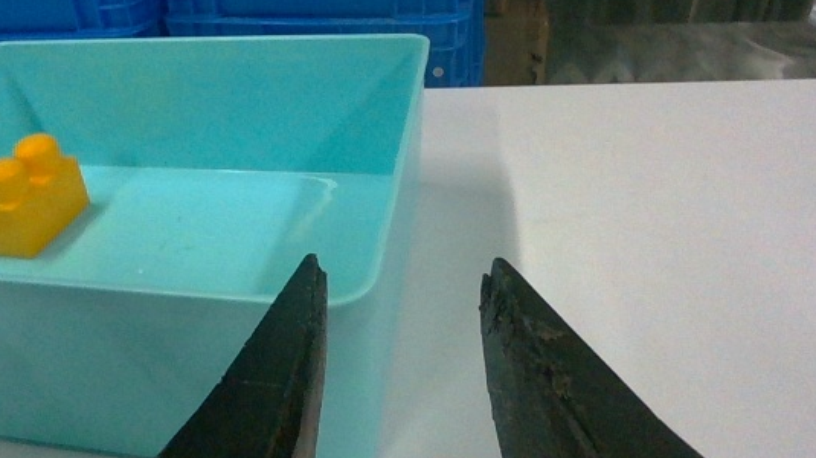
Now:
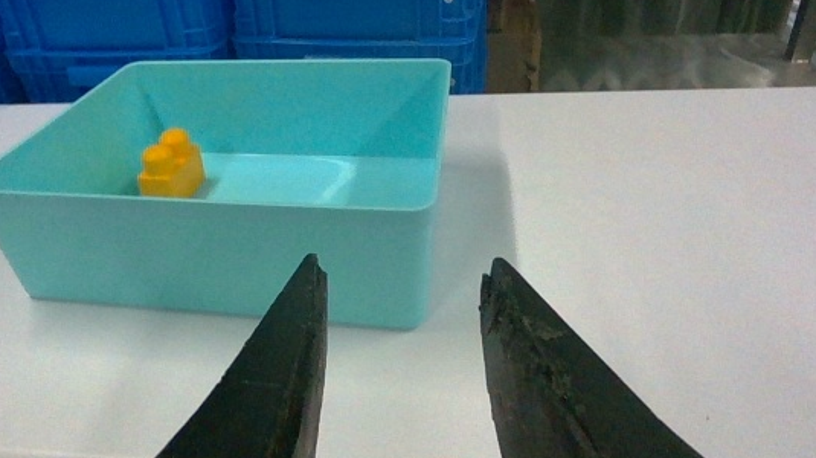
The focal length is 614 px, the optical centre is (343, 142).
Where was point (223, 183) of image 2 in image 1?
[111, 210]
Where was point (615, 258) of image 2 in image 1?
[683, 336]
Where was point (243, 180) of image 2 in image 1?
[142, 205]
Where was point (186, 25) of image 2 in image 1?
out of view
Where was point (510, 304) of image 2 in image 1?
on the gripper
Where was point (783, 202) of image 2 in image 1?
out of view
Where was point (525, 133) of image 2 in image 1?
[535, 138]
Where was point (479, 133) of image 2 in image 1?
[473, 138]
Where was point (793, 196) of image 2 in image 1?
out of view
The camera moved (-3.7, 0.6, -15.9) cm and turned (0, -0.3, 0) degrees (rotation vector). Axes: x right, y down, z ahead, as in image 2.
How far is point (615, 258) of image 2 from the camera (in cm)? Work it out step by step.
Same point in image 1: (683, 336)
Lens distortion: small
Corrected for the turn = (683, 336) rotated by (0, 0.3, 0) degrees = (687, 337)
Disparity in y = 337 - 258 = 79 px
Pixels from centre = 337 - 142 = 195 px
Depth = (focal length * move down - pixels from centre * move ahead) / disparity = (614 * 0.6 - 195 * (-15.9)) / 79 = (368.4 - (-3100.5)) / 79 = 3468.9 / 79 = 43.9 cm
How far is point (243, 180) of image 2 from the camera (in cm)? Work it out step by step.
Same point in image 1: (142, 205)
Lens distortion: small
Corrected for the turn = (142, 205) rotated by (0, 0.3, 0) degrees = (146, 205)
Disparity in x = 146 - 243 = -97 px
Pixels from centre = 146 - 343 = -197 px
Depth = (focal length * move right - pixels from centre * move ahead) / disparity = (614 * (-3.7) - (-197) * (-15.9)) / (-97) = (-2271.8 - 3132.3) / (-97) = -5404.1 / (-97) = 55.7 cm
